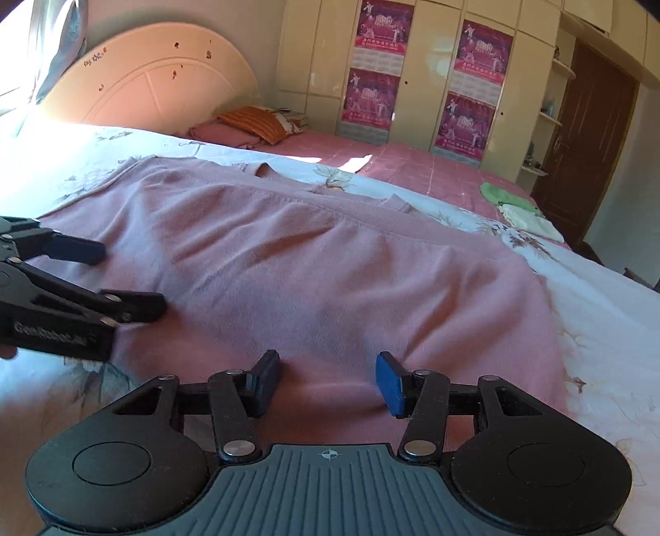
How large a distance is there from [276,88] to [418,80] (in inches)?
43.87

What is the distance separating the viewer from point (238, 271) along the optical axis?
7.38 inches

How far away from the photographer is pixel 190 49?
1070 millimetres

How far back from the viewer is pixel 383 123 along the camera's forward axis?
2070mm

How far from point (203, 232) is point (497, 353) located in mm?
225

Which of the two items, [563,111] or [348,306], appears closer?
[348,306]

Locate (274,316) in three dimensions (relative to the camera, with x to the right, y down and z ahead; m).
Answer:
(-0.032, 0.017, 0.171)

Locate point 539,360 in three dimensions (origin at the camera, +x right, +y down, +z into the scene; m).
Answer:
(0.145, 0.052, 0.174)

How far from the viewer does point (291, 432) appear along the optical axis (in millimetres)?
122

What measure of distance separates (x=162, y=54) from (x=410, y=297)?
1.512 m

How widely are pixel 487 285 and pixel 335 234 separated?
132mm

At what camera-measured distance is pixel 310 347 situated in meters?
0.162

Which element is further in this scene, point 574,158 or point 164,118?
point 574,158

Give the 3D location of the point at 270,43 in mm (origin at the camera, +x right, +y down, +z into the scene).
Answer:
(-446, -1790, 1732)

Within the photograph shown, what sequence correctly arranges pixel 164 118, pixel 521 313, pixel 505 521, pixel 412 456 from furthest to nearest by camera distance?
1. pixel 164 118
2. pixel 521 313
3. pixel 412 456
4. pixel 505 521

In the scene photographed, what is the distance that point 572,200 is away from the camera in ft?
7.267

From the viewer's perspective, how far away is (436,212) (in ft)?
1.087

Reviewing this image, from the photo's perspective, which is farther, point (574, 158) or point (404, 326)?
point (574, 158)

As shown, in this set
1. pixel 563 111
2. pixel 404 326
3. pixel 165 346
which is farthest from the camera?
pixel 563 111

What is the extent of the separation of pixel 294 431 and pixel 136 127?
1442 millimetres

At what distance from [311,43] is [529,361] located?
8.178ft

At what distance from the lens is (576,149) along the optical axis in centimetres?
193.6

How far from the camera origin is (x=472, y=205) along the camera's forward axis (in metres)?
1.065
